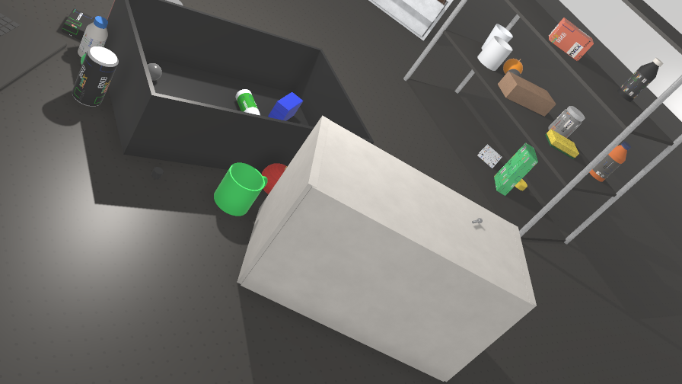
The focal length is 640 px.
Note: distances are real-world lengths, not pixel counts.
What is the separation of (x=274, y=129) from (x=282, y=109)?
289 millimetres

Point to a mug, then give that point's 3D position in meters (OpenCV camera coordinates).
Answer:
(237, 194), at (-0.226, 0.006, 1.385)

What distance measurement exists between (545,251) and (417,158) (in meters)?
0.534

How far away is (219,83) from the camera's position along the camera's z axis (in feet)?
5.808

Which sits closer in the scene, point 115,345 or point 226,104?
point 115,345

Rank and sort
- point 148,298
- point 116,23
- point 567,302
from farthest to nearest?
point 567,302
point 116,23
point 148,298

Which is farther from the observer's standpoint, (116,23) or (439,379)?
(116,23)

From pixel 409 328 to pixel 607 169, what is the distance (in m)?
1.137

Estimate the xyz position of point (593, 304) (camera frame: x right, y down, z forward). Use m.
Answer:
(0.817, 0.363, 2.059)

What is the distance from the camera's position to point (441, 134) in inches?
92.56

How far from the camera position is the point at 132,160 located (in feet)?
4.500

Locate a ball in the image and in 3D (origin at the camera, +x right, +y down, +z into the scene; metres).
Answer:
[154, 71], at (-0.462, -0.300, 1.580)

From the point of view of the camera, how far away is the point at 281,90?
1.931 metres

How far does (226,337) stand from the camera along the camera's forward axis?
1.178m

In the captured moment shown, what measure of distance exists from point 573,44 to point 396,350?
1248 millimetres

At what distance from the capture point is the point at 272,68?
1855 millimetres

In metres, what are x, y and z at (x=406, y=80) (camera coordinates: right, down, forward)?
(0.262, -0.443, 2.529)

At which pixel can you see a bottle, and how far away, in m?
[94,35], 1.489 m

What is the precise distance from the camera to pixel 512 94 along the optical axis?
7.274 feet

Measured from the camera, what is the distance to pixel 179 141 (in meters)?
1.400
